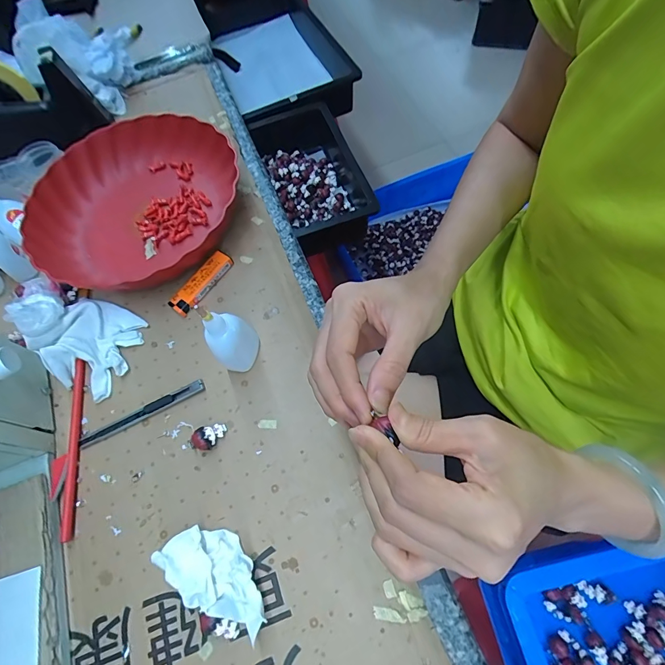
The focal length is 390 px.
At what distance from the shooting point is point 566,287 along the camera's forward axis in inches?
11.25

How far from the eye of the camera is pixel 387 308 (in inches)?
9.84

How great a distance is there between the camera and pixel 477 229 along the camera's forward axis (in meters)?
0.315

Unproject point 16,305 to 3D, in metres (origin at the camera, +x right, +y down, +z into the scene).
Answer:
(-0.302, -0.026, 0.370)

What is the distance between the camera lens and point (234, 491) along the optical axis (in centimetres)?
33.2

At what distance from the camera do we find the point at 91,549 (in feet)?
1.072

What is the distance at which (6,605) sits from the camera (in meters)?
0.300

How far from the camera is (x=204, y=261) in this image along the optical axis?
424mm

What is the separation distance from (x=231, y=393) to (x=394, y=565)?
222mm

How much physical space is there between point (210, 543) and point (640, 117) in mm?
389

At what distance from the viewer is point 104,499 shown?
0.341 metres

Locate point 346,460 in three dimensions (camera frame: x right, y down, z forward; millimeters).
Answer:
(12, 110, 332)

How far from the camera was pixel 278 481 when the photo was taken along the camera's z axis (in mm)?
331

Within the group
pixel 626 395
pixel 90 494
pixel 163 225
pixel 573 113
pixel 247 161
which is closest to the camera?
pixel 573 113

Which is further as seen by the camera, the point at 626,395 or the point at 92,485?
the point at 92,485

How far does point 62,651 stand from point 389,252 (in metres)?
1.178

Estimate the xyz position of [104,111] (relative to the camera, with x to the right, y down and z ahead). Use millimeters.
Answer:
(-340, -331, 578)

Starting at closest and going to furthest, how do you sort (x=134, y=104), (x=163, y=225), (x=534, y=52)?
(x=534, y=52)
(x=163, y=225)
(x=134, y=104)

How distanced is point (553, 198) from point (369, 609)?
31.9 centimetres

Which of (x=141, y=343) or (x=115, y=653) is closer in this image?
(x=115, y=653)

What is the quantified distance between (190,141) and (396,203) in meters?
0.903

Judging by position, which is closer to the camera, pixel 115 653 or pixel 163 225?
pixel 115 653

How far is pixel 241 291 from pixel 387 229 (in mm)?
990
